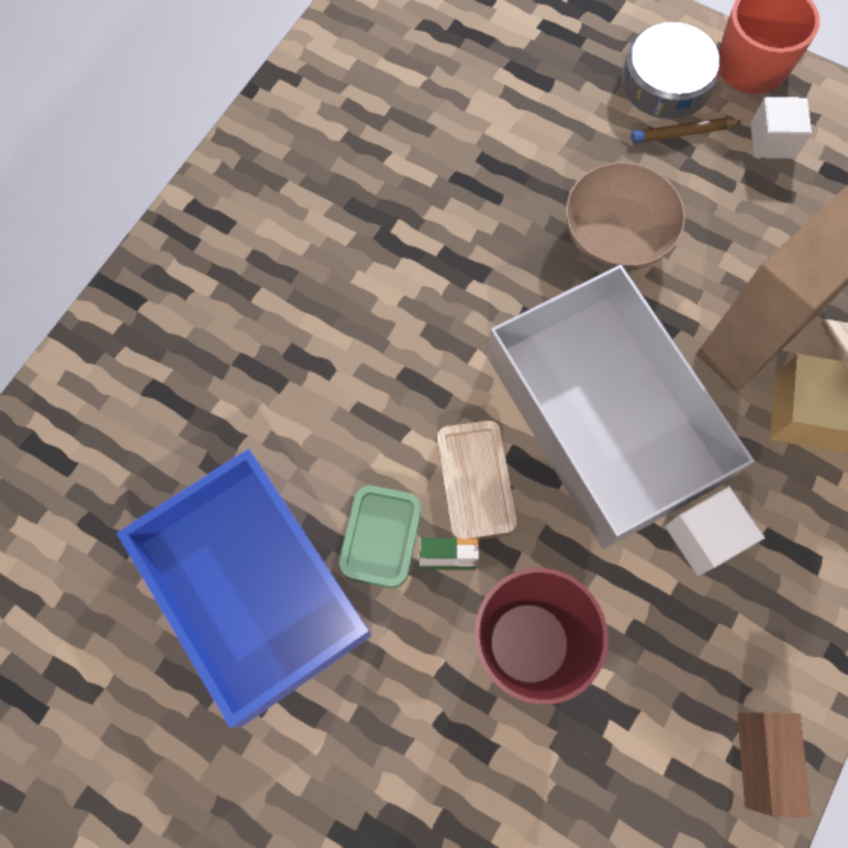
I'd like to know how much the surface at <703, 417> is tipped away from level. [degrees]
90
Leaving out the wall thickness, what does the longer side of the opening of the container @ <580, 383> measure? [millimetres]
180
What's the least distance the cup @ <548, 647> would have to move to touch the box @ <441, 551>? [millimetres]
28
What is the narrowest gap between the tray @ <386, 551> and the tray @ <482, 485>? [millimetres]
21
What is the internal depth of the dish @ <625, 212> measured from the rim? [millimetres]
31
